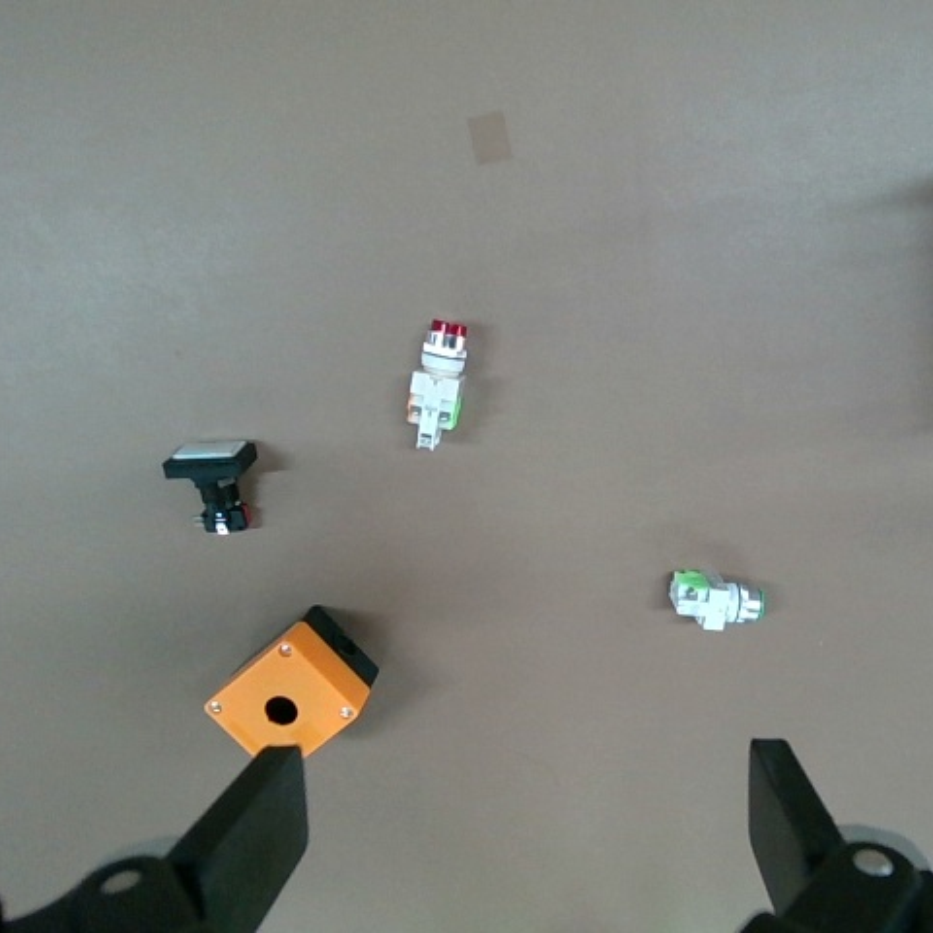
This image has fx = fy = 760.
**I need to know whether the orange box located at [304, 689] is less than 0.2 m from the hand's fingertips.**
no

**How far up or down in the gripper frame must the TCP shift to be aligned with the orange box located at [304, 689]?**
0.105 m down

